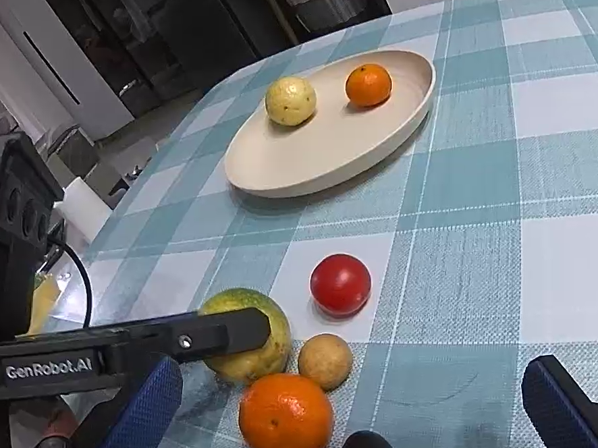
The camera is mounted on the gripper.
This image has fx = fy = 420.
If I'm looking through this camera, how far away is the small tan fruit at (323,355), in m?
around 0.183 meters
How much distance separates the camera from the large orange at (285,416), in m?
around 0.157 meters
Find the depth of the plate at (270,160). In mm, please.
around 367 millimeters
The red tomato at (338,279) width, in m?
around 0.031 meters
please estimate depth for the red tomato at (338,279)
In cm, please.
around 20.5 centimeters
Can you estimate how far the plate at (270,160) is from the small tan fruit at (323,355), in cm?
around 23.1 centimeters
